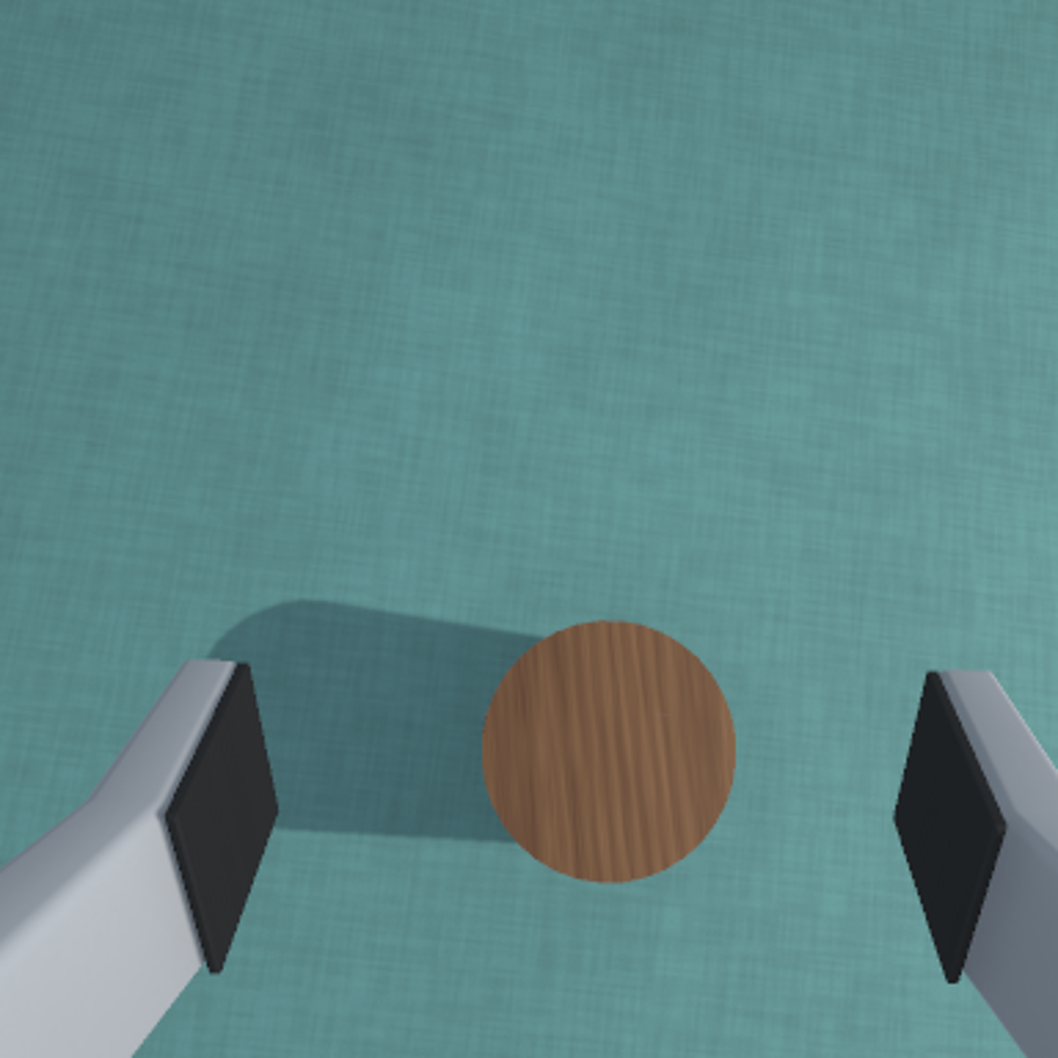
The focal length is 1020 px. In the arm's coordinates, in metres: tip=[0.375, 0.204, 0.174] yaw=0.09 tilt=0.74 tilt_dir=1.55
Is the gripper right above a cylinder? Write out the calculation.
Cylinder: at (607, 750)
Spot straight below the gripper: (541, 736)
Error right in the image ≈ 0.012 m
Error up in the image ≈ -0.003 m
Image right, in the arm's axes = (cos(yaw), sin(yaw)) = (cos(0.09), sin(0.09)) = (0.996, 0.090)
Image up, in the arm's axes = (-sin(yaw), cos(yaw)) = (-0.090, 0.996)
Move = error right × image right + error up × image up = 0.012 × (0.996, 0.090) + (-0.003) × (-0.090, 0.996) = (0.012, -0.002) m
Goal = tip + move = (0.375, 0.204) + (0.012, -0.002) = (0.387, 0.202) m
Distance to move = √(0.012² + (-0.002)²) = 0.012 m
Lined up (within 0.02 m)? 0.012 < 0.02, so yes
